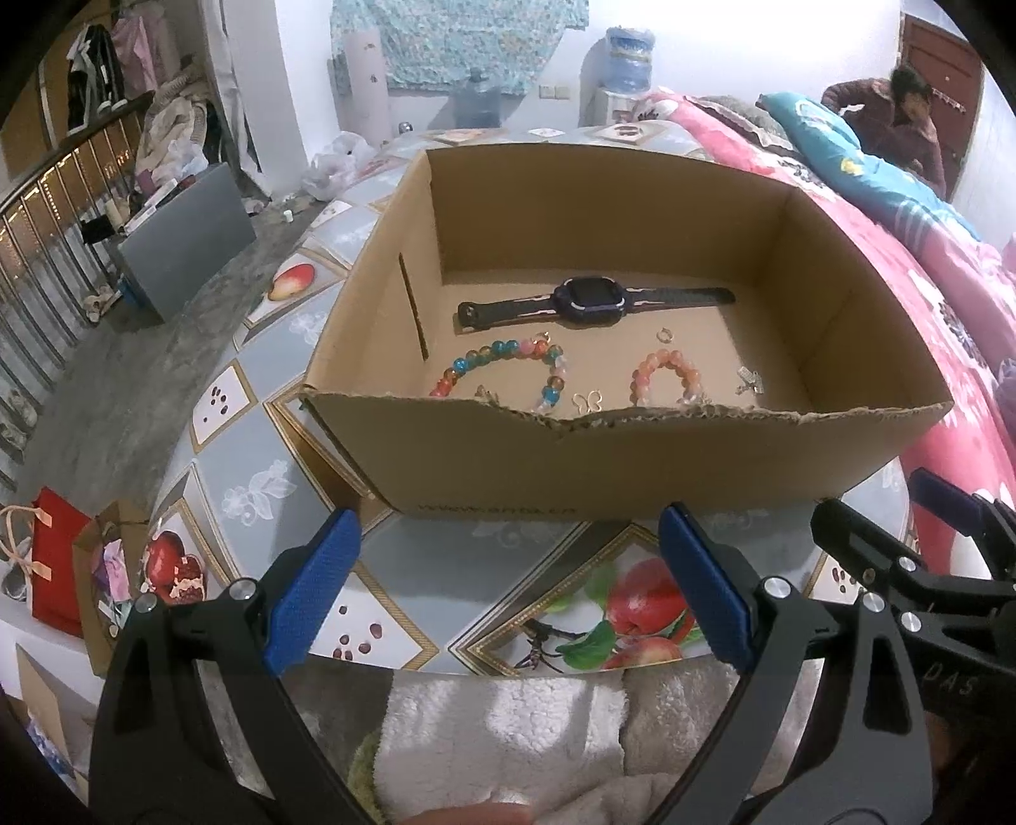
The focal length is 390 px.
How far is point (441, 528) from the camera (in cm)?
19.8
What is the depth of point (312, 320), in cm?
29.1
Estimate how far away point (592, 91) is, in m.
1.60
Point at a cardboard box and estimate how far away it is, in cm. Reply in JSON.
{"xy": [477, 221], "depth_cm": 27.7}
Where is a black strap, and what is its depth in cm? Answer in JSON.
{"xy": [481, 316], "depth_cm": 27.5}
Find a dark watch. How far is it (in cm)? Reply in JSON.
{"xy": [590, 299], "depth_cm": 27.1}
